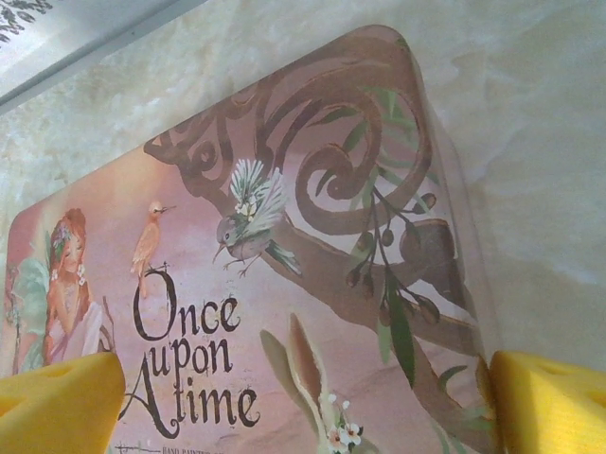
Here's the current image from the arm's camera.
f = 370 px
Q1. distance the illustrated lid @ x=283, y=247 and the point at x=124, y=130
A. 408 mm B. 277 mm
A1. B. 277 mm

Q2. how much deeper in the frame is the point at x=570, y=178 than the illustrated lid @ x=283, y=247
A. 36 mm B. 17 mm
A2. A. 36 mm

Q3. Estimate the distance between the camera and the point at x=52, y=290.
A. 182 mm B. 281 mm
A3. A. 182 mm

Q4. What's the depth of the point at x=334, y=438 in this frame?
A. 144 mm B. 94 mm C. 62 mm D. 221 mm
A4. B. 94 mm

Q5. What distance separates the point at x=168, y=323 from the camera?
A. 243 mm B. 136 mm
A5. B. 136 mm

